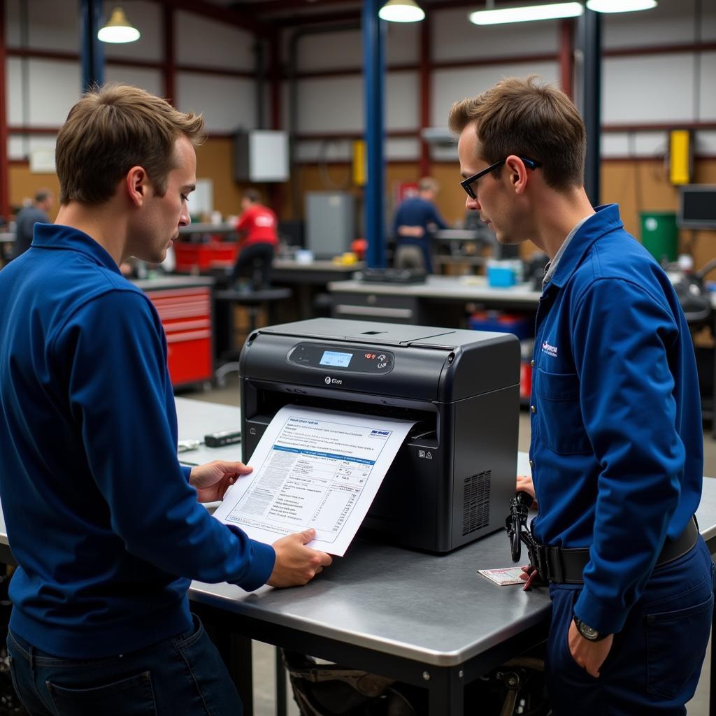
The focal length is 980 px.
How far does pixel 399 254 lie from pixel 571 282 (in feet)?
26.7

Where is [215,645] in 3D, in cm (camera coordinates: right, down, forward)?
(-23, 47, 159)

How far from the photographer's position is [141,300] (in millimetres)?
1231

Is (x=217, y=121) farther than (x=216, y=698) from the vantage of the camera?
Yes

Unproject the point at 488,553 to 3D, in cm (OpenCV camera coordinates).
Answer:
(22, 34, 168)

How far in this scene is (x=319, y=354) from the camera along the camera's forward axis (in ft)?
5.79

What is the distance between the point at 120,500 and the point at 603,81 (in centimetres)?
993

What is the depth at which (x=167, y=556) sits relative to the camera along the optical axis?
125 cm

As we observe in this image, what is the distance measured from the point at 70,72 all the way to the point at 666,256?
21.5ft

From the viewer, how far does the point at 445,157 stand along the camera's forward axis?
11398mm

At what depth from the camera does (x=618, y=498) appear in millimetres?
1259

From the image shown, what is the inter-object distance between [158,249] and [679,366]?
76cm

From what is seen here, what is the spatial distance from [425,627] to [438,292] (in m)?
4.88

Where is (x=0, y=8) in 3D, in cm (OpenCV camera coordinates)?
(-359, -351, 980)

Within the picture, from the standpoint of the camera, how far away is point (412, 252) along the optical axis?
939 cm

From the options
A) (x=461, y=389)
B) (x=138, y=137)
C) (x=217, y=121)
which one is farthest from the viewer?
(x=217, y=121)

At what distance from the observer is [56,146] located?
4.31 feet

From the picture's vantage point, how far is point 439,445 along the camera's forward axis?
1603 millimetres

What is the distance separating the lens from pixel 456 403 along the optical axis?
5.28 ft

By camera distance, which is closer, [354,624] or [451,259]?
[354,624]

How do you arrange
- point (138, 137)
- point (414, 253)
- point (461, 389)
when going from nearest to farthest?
1. point (138, 137)
2. point (461, 389)
3. point (414, 253)

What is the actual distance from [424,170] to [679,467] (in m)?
10.5

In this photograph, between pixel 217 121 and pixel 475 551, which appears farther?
pixel 217 121
